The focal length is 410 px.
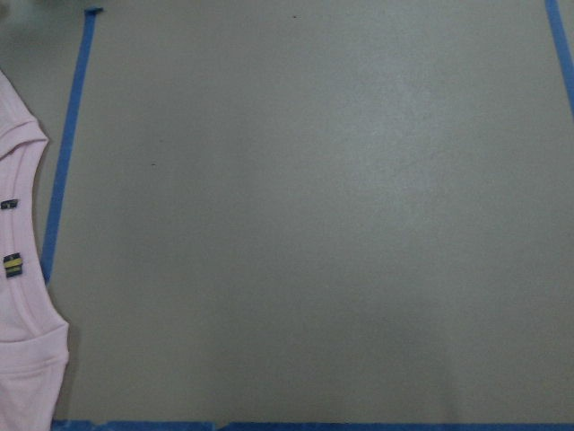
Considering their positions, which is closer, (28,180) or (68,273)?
(68,273)

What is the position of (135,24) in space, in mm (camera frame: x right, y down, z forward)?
(-137, -171, 374)

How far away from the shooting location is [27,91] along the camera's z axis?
36.0 centimetres

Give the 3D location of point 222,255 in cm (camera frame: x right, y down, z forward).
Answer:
(-4.7, 3.0, 29.8)

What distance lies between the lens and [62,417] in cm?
27.0

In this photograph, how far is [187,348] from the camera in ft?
0.91

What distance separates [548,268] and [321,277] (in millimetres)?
152

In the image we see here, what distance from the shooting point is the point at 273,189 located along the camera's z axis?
0.31 metres

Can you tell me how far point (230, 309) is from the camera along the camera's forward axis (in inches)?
11.21

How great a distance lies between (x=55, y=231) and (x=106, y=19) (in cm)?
20.2

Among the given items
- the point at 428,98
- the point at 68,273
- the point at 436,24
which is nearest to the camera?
the point at 68,273

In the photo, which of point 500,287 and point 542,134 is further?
point 542,134

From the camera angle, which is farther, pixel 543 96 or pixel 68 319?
pixel 543 96

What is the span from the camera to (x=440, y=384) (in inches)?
10.24

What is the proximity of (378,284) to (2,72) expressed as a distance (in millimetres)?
374

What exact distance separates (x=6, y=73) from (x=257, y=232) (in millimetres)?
276

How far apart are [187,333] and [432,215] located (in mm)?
189

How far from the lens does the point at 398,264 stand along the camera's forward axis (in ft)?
0.94

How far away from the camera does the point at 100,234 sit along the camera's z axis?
0.31m

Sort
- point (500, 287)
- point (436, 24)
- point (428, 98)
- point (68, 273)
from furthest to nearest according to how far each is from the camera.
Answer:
point (436, 24) → point (428, 98) → point (68, 273) → point (500, 287)

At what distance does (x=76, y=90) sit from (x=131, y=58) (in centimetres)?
5.4

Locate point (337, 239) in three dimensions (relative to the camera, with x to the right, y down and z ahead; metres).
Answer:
(0.035, 0.018, 0.295)

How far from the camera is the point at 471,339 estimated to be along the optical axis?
26.7 cm
